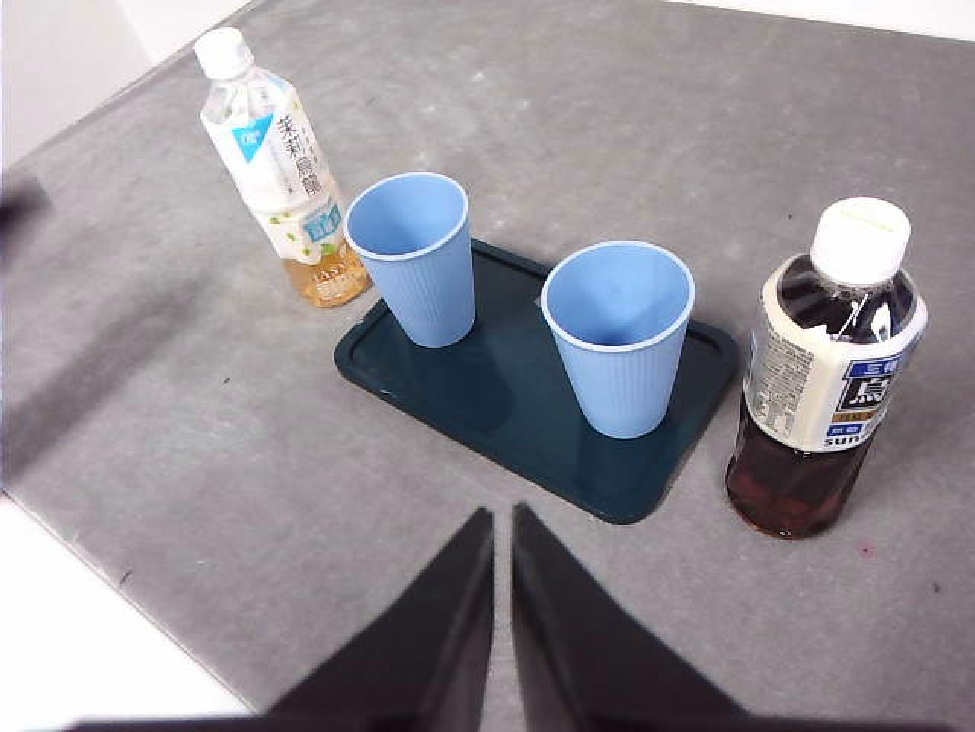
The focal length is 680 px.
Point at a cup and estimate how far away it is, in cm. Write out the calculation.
Location: (617, 301)
Endpoints: (588, 420), (630, 242)
Span in pixels = sqrt((630 - 588)^2 + (420 - 242)^2) = 183 px
Real span ≈ 11.3 cm
Distance = focal length * real span / span in pixels = 680 * 11.3 / 183 = 42.0 cm
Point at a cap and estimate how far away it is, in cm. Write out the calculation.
Location: (861, 237)
Endpoints: (847, 283), (873, 199)
Span in pixels = sqrt((873 - 847)^2 + (283 - 199)^2) = 88 px
Real span ≈ 3.2 cm
Distance = focal length * real span / span in pixels = 680 * 3.2 / 88 = 24.7 cm
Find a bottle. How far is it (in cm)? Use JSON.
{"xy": [838, 331], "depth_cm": 26.4}
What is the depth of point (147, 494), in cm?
48.0
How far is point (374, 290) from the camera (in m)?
0.565
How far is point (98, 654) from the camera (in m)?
0.415
